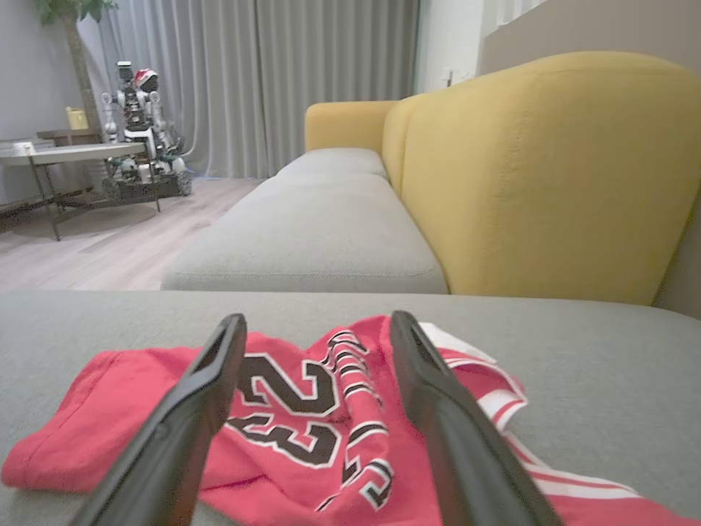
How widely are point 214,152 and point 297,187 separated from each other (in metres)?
3.05

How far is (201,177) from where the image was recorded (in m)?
3.91

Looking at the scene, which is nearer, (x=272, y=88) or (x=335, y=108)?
(x=335, y=108)

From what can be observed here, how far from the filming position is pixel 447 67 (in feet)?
7.44

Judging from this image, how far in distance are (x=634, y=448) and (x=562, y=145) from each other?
1.353ft

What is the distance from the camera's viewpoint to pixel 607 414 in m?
0.29

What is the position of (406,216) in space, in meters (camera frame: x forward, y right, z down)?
(1.002, 0.147, -0.122)

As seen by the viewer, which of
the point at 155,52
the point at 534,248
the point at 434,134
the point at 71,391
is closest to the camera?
the point at 71,391

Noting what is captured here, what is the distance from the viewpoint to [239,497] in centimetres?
18.8

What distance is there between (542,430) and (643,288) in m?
0.48

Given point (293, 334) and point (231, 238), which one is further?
point (231, 238)

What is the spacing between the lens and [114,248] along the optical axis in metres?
1.75

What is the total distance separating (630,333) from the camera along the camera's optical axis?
41.7 cm

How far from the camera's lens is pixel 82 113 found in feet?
8.80

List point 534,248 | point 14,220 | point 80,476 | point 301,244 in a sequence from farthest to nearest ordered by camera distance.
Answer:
1. point 14,220
2. point 301,244
3. point 534,248
4. point 80,476

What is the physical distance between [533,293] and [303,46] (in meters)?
3.58

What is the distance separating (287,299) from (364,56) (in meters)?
3.60

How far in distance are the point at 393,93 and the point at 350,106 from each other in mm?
953

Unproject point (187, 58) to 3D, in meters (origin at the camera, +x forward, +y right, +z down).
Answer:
(3.494, -1.589, -1.998)

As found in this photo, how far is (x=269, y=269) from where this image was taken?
0.66 metres

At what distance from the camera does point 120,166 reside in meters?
2.79

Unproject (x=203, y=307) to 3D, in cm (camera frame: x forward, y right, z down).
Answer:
(44.0, -18.7, 5.6)
